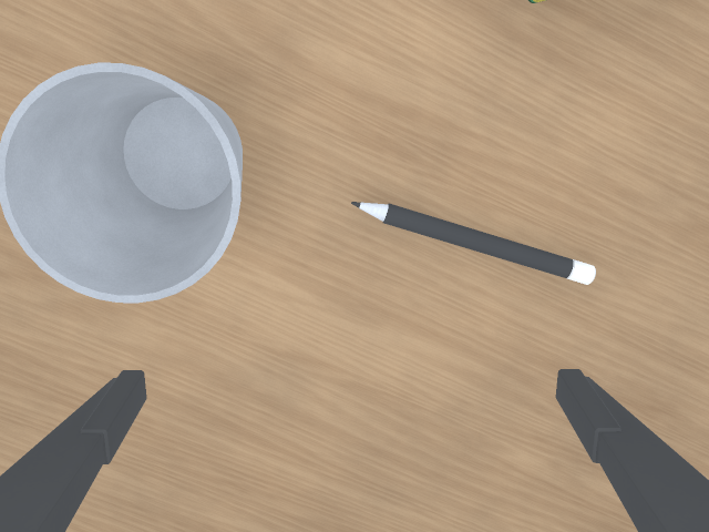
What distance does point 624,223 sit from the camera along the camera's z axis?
0.363 meters

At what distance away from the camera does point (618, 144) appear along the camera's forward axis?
1.153 ft

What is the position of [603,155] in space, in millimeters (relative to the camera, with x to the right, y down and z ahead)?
(125, -55, 353)

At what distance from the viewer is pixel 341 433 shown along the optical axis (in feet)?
1.292

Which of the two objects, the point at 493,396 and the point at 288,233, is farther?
the point at 493,396

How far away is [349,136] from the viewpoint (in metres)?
0.348

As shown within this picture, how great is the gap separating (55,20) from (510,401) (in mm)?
302

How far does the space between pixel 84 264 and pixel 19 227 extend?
0.093 ft

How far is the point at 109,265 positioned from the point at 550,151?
8.50 inches

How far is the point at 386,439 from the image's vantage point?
0.395 m

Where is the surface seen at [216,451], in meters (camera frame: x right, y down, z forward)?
(-0.078, 0.104, 0.396)

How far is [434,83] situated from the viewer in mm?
342

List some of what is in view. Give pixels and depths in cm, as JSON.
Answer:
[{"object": "cup", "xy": [121, 182], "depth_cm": 33.8}, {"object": "pen", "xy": [480, 242], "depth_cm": 35.4}]

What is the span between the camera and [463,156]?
352 mm

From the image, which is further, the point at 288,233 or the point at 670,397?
the point at 670,397

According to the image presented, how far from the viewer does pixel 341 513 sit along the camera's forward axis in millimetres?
408

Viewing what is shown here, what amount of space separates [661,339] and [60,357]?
325 millimetres

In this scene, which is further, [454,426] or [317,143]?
[454,426]
